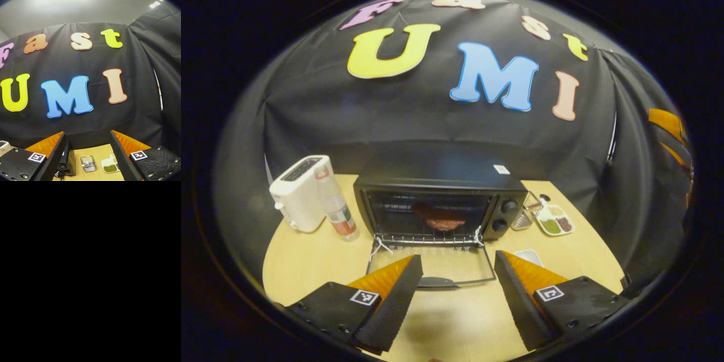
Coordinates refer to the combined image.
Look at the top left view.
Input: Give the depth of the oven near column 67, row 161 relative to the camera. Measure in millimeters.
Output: 295 millimeters
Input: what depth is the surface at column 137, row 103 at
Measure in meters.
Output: 0.717 meters
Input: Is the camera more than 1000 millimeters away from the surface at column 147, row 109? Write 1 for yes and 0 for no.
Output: 0
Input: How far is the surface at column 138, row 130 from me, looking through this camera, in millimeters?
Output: 674 millimeters
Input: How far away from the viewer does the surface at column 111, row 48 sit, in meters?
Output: 0.742 meters
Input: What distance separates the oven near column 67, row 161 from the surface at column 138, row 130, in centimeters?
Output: 64.8 centimeters
